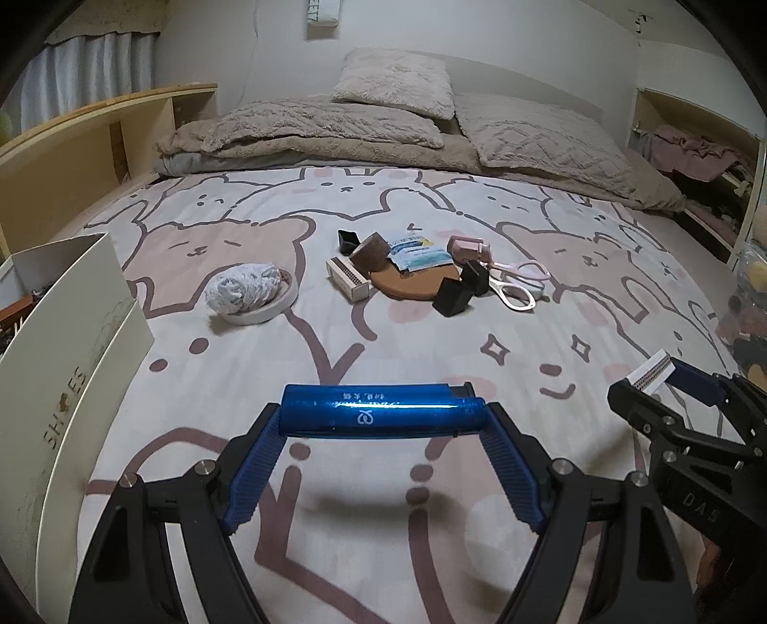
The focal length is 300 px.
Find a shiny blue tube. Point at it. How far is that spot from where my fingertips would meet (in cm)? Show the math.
Where the fingertips would meet: at (379, 406), depth ≈ 13.1 cm
Shiny blue tube: at (368, 412), depth ≈ 10.5 cm
Ahead = object depth − fingertip depth = 10.5 − 13.1 = -2.6 cm
Right of the fingertips ≈ -0.4 cm
Down from the fingertips ≈ -0.4 cm
Distance = √(ahead² + right² + down²) = √((-2.6)² + (-0.4)² + (-0.4)²) = 2.7 cm
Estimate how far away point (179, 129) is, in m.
0.597
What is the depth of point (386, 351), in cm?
23.5
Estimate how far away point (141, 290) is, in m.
0.277
